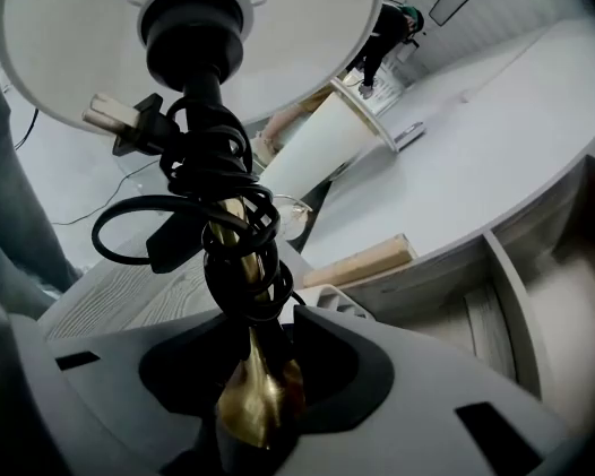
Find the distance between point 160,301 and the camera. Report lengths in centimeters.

19.4

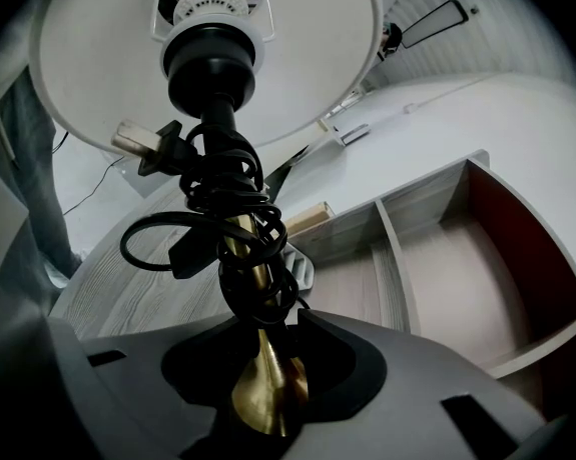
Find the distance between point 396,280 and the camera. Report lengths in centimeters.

26.7

